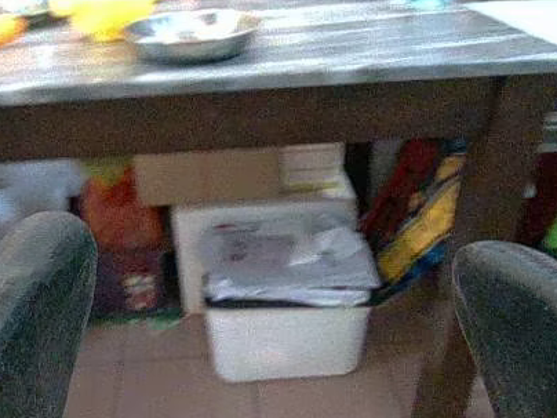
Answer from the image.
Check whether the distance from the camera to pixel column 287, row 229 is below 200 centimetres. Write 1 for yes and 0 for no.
1

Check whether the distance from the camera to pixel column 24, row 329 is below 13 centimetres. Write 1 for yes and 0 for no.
1

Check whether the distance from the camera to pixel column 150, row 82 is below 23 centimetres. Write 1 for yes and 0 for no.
0

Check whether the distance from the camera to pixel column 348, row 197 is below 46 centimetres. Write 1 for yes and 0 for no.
0

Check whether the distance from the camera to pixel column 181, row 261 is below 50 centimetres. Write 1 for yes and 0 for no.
0

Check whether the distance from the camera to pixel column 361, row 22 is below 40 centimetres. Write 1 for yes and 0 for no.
0

